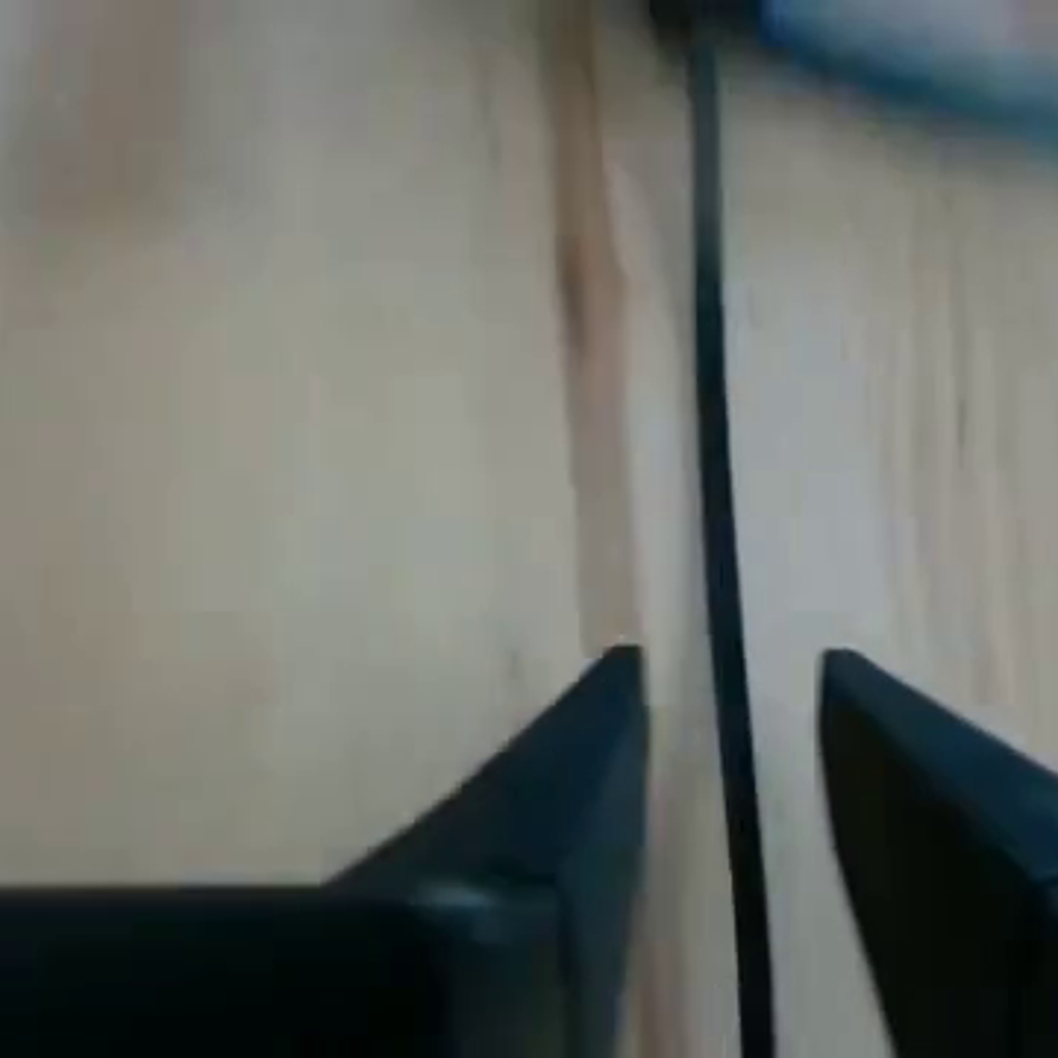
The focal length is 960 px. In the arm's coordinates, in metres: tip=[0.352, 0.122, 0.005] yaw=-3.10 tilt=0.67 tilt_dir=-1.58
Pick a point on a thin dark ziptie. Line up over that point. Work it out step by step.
Thin dark ziptie: at (703, 89)
Where the gripper would land: (719, 718)
Error right in the image ≈ -0.001 m
Error up in the image ≈ 0.108 m
Image right, in the arm's axes = (cos(yaw), sin(yaw)) = (cos(-3.10), sin(-3.10)) = (-0.999, -0.042)
Image up, in the arm's axes = (-sin(yaw), cos(yaw)) = (0.042, -0.999)
Move = error right · image right + error up · image up = -0.001 · (-0.999, -0.042) + 0.108 · (0.042, -0.999) = (0.006, -0.108) m
New position = tip + move = (0.352, 0.122) + (0.006, -0.108) = (0.358, 0.014) m
Distance to move = √(0.006² + (-0.108)²) = 0.108 m
Lined up already (within 0.02 m)? 0.108 ≥ 0.02, so no
